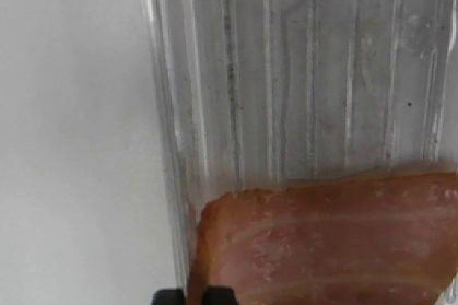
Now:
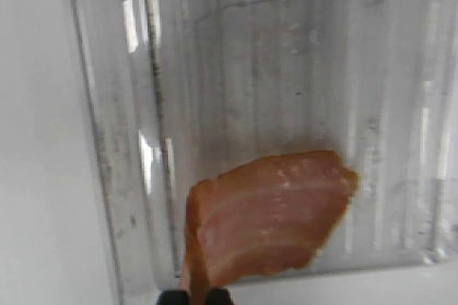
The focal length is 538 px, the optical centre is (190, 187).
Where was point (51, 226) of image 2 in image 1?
[101, 248]
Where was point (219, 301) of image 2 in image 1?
on the gripper
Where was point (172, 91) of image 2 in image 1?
[249, 97]
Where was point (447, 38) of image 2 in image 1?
out of view
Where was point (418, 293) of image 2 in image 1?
out of view
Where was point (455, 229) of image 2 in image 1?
out of view
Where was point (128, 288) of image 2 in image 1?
out of view
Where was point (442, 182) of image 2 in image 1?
out of view
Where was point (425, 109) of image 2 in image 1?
out of view
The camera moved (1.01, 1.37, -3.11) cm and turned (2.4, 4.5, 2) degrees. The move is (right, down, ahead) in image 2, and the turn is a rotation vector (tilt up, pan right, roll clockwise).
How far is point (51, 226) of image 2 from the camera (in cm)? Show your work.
Match in image 1: (101, 248)
Lens distortion: small
Corrected for the turn = (101, 248) rotated by (-2.4, -4.5, -2) degrees = (59, 276)
Parallax in y = 276 − 226 = 50 px
Pixels from centre = 276 − 187 = 89 px
Depth = (focal length × move down − pixels from centre × move ahead) / parallax = (538 × 1.37 − 89 × (-3.11)) / 50 = (737.06 − (-276.79)) / 50 = 1013.85 / 50 = 20.3 cm
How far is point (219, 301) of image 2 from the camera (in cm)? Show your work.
Match in image 1: it moves with the camera, so can't triangulate
Estimated depth ≈ 11.0 cm
